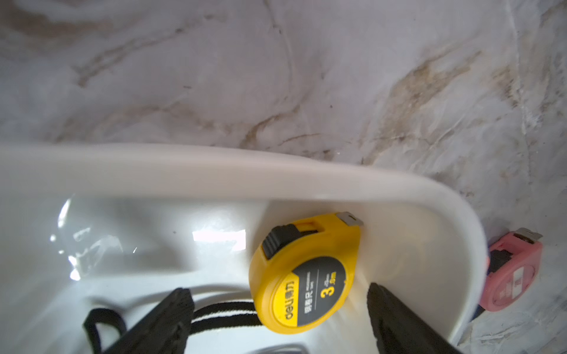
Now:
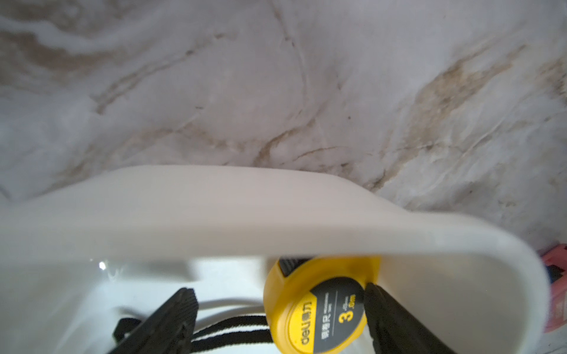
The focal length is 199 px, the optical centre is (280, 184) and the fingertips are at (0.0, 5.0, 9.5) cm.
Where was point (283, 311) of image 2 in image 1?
[267, 289]
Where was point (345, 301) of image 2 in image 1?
[326, 278]
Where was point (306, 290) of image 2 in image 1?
[289, 270]
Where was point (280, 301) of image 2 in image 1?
[264, 282]
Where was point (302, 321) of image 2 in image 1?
[285, 299]
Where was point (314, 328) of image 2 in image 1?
[297, 304]
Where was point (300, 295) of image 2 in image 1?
[283, 275]
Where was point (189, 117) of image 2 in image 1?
[176, 96]
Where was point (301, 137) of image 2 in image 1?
[286, 122]
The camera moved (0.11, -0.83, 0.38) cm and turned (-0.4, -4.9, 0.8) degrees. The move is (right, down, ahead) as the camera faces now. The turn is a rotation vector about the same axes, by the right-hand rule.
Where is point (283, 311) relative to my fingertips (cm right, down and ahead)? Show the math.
In image 1: (267, 289)
Lens distortion: small
Without the rotation = (267, 289) rotated by (0.4, 4.9, -0.8) degrees = (286, 287)
Parallax in y = 287 - 311 = -24 px
Pixels from centre = 287 - 184 = 103 px
Depth = (focal length · move down - pixels from centre · move ahead) / parallax = (199 · (-0.83) - 103 · 0.38) / (-24) = (-165.17 - 39.14) / (-24) = -204.31 / (-24) = 8.5 cm
Right of the camera ≈ 0.1 cm
Down from the camera ≈ 5.1 cm
From the fingertips = (right, down, depth) - fingertips = (0.1, 5.1, 8.5) - (0.0, 5.0, 9.5) = (0.1, 0.1, -1.0) cm
Between the fingers? yes
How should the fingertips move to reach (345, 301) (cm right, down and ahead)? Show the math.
In image 1: (326, 278)
Lens distortion: small
Without the rotation = (326, 278) rotated by (0.4, 4.9, -0.8) degrees = (345, 278)
Parallax in y = 278 - 301 = -23 px
Pixels from centre = 278 - 184 = 94 px
Depth = (focal length · move down - pixels from centre · move ahead) / parallax = (199 · (-0.83) - 94 · 0.38) / (-23) = (-165.17 - 35.72) / (-23) = -200.89 / (-23) = 8.7 cm
Right of the camera ≈ 2.9 cm
Down from the camera ≈ 4.8 cm
From the fingertips = (right, down, depth) - fingertips = (2.9, 4.8, 8.7) - (0.0, 5.0, 9.5) = (2.9, -0.2, -0.8) cm
Between the fingers? maybe
